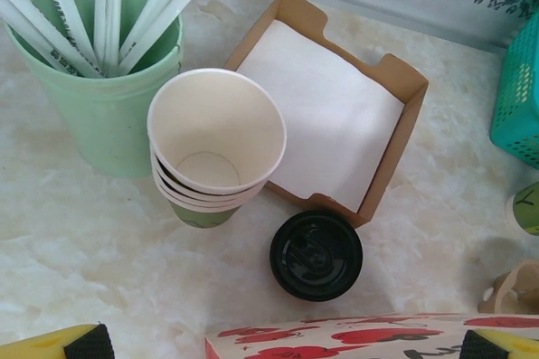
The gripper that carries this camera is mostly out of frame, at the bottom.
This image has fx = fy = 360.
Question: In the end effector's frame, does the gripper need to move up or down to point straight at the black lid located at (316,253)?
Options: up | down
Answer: down

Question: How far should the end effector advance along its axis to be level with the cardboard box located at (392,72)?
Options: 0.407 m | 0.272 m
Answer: 0.407 m

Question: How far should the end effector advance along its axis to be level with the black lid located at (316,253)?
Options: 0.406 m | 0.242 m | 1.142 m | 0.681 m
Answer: 0.242 m

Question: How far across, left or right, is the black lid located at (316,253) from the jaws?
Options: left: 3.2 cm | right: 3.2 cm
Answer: right: 3.2 cm

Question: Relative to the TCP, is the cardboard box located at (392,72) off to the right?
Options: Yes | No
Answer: Yes

